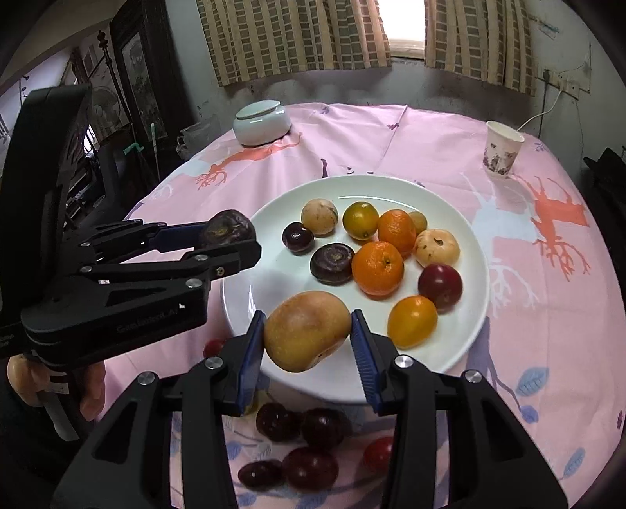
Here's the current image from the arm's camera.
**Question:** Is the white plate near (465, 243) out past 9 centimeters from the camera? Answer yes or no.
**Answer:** yes

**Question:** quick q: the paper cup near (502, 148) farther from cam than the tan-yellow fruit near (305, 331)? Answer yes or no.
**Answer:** yes

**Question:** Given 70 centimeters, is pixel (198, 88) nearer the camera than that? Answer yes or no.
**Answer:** no

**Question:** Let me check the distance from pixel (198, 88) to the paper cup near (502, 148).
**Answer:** My estimate is 167.4 centimeters.

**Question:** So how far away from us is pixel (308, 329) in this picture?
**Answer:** Estimated at 10.1 centimeters.

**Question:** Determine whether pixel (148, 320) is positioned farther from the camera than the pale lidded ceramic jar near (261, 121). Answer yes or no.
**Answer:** no

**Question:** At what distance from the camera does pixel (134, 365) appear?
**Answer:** Approximately 20.1 centimeters.

